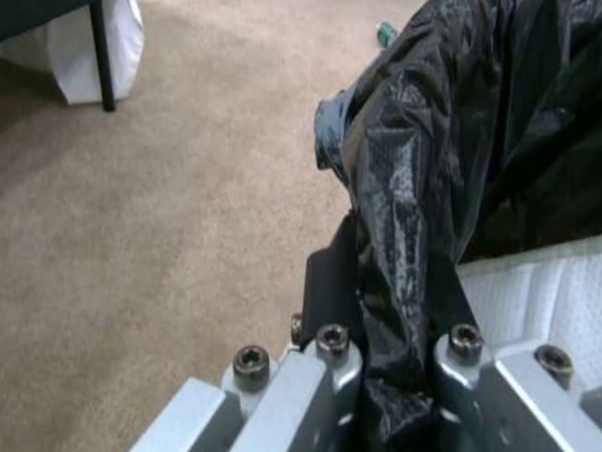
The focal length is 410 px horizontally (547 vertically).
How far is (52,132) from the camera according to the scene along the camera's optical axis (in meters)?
0.87

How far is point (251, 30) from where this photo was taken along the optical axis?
55.59 inches

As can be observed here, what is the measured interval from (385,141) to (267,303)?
0.55 meters

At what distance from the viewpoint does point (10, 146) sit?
824 millimetres

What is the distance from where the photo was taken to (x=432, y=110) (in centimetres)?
12.2

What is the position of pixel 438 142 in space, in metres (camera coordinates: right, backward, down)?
(0.043, -0.123, -0.019)

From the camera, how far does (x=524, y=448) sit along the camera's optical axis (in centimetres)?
7.2

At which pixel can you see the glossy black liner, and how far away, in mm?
(536,111), 159 mm

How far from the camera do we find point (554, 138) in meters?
0.17

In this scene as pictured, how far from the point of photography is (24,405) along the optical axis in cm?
50.1

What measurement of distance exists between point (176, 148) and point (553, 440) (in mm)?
898

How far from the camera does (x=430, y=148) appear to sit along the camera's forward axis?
4.64 inches

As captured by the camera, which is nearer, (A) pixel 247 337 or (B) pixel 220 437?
(B) pixel 220 437

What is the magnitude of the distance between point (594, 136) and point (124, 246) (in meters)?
0.67

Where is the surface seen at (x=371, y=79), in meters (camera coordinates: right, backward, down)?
(0.024, -0.136, -0.037)

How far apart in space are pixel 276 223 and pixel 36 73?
68.6 cm

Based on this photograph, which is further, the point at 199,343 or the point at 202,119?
the point at 202,119

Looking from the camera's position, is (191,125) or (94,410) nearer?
(94,410)
